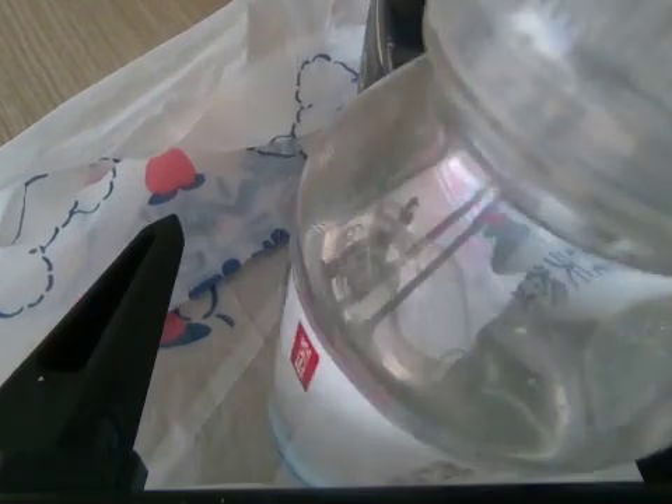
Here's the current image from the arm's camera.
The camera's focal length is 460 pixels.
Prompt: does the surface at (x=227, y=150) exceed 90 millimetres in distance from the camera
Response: Yep.

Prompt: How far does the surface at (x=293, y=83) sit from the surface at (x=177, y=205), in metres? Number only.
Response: 0.072

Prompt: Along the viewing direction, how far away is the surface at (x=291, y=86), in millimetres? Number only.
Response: 195

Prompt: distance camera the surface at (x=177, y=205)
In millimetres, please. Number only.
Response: 173

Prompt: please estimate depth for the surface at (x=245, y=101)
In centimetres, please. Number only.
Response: 18.7

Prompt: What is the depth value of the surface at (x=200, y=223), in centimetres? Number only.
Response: 17.6

